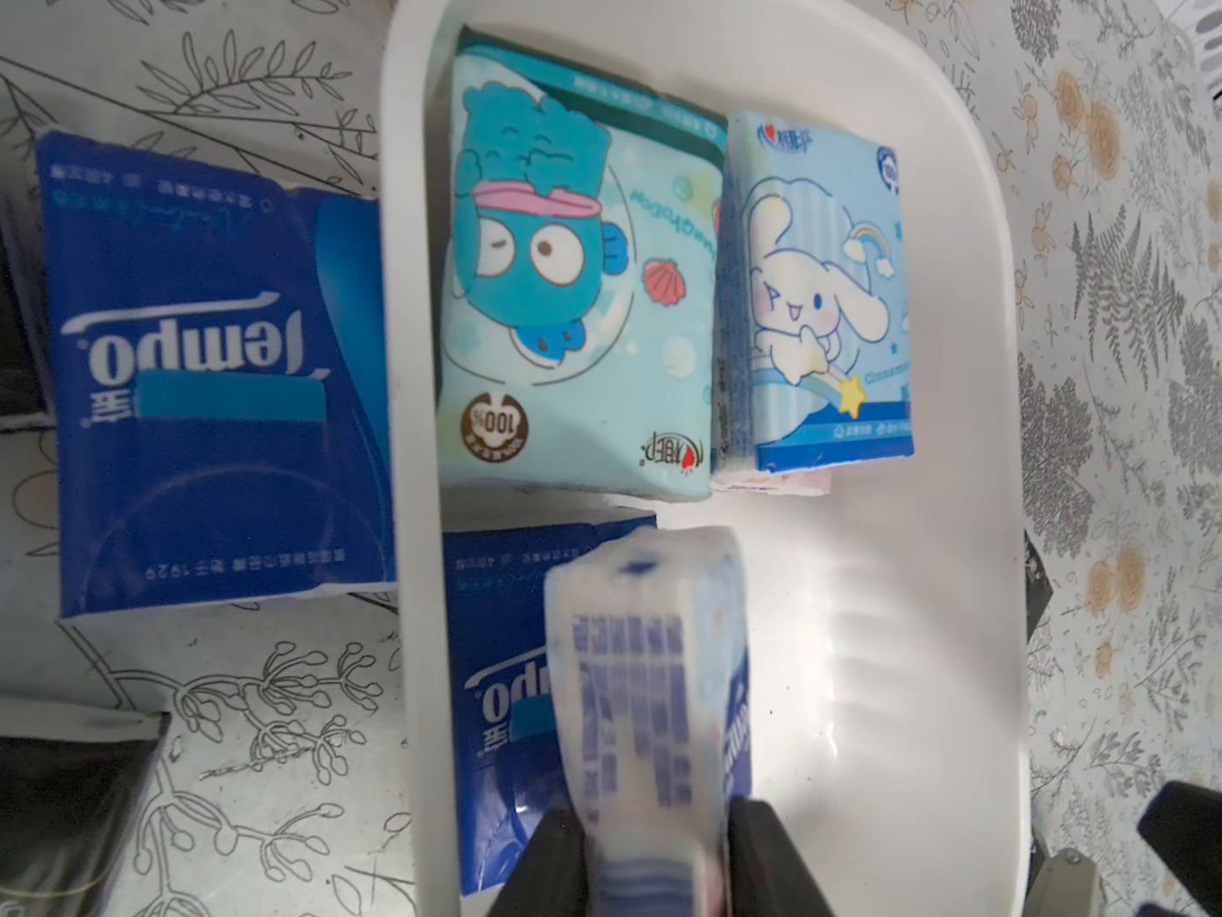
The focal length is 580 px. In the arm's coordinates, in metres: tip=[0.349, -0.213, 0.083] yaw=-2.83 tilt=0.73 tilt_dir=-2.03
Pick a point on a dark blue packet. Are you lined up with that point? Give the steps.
Dark blue packet: pixel (501, 676)
Where the gripper would land if lowered vertically: (649, 828)
Offset right in the image ≈ -0.013 m
Offset up in the image ≈ 0.017 m
Image right, in the arm's axes = (cos(yaw), sin(yaw)) = (cos(-2.83), sin(-2.83)) = (-0.952, -0.307)
Image up, in the arm's axes = (-sin(yaw), cos(yaw)) = (0.307, -0.952)
Move = offset right * image right + offset up * image up = -0.013 * (-0.952, -0.307) + 0.017 * (0.307, -0.952) = (0.018, -0.012) m
New position = tip + move = (0.349, -0.213) + (0.018, -0.012) = (0.367, -0.225) m
Length of the move = sqrt(0.018^2 + (-0.012)^2) = 0.022 m
Lined up (within 0.02 m)? 0.022 >= 0.02, so no
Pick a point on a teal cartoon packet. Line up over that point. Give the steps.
Teal cartoon packet: pixel (572, 274)
Where the gripper would land if lowered vertically: (649, 828)
Offset right in the image ≈ -0.009 m
Offset up in the image ≈ 0.088 m
Image right, in the arm's axes = (cos(yaw), sin(yaw)) = (cos(-2.83), sin(-2.83)) = (-0.952, -0.307)
Image up, in the arm's axes = (-sin(yaw), cos(yaw)) = (0.307, -0.952)
Move = offset right * image right + offset up * image up = -0.009 * (-0.952, -0.307) + 0.088 * (0.307, -0.952) = (0.036, -0.081) m
New position = tip + move = (0.349, -0.213) + (0.036, -0.081) = (0.385, -0.294) m
Length of the move = sqrt(0.036^2 + (-0.081)^2) = 0.089 m
Lined up to begin with (within 0.02 m)? 0.089 >= 0.02, so no
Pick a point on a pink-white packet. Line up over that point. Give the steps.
Pink-white packet: pixel (654, 676)
Where the gripper would land if lowered vertically: (649, 828)
Offset right in the image ≈ -0.010 m
Offset up in the image ≈ 0.028 m
Image right, in the arm's axes = (cos(yaw), sin(yaw)) = (cos(-2.83), sin(-2.83)) = (-0.952, -0.307)
Image up, in the arm's axes = (-sin(yaw), cos(yaw)) = (0.307, -0.952)
Move = offset right * image right + offset up * image up = -0.010 * (-0.952, -0.307) + 0.028 * (0.307, -0.952) = (0.018, -0.024) m
New position = tip + move = (0.349, -0.213) + (0.018, -0.024) = (0.367, -0.237) m
Length of the move = sqrt(0.018^2 + (-0.024)^2) = 0.030 m
Lined up to begin with (within 0.02 m)? 0.030 >= 0.02, so no
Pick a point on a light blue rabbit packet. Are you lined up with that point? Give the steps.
Light blue rabbit packet: pixel (814, 291)
Where the gripper would land if lowered vertically: (649, 828)
Offset right in the image ≈ 0.047 m
Offset up in the image ≈ 0.095 m
Image right, in the arm's axes = (cos(yaw), sin(yaw)) = (cos(-2.83), sin(-2.83)) = (-0.952, -0.307)
Image up, in the arm's axes = (-sin(yaw), cos(yaw)) = (0.307, -0.952)
Move = offset right * image right + offset up * image up = 0.047 * (-0.952, -0.307) + 0.095 * (0.307, -0.952) = (-0.016, -0.105) m
New position = tip + move = (0.349, -0.213) + (-0.016, -0.105) = (0.333, -0.318) m
Length of the move = sqrt((-0.016)^2 + (-0.105)^2) = 0.106 m
Lined up (within 0.02 m)? 0.106 >= 0.02, so no
